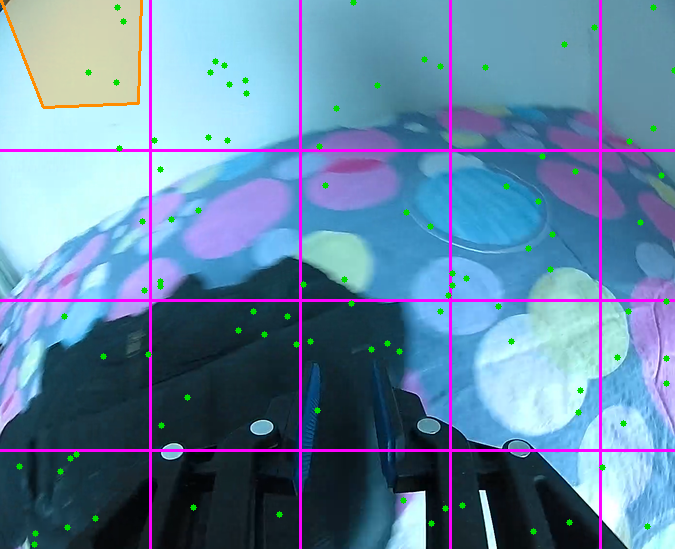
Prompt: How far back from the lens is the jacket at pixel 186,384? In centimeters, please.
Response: Depth: 18.6 centimetres.

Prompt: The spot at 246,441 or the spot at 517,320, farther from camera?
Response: I think the spot at 517,320.

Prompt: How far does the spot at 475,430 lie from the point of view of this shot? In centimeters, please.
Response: Its depth is about 15.0 centimetres.

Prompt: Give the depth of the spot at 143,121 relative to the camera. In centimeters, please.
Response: Looks like 44.9 centimetres.

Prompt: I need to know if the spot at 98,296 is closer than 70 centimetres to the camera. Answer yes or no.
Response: Yes

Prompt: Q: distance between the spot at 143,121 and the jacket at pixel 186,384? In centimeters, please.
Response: Just about 54.7 centimetres.

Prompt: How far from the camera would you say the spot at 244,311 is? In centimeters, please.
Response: About 22.5 centimetres from the camera.

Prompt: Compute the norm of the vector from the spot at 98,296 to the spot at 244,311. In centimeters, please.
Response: Approximately 32.0 centimetres.

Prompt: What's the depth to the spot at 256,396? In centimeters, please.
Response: It's 17.1 centimetres away.

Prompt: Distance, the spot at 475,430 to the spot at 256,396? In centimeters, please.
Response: I'd say 13.8 centimetres.

